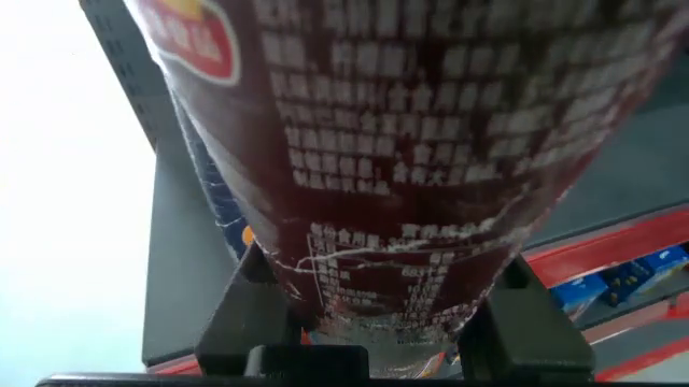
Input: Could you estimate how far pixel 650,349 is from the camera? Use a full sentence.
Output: The camera sees pixel 650,349 at a depth of 105cm.
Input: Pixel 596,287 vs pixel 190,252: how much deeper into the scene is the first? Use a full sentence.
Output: Pixel 596,287 is more remote from the camera than pixel 190,252 by 29cm.
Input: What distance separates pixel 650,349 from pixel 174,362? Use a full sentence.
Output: The 3D distance between pixel 650,349 and pixel 174,362 comes to 137cm.
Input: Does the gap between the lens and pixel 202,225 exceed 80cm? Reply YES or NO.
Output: NO.
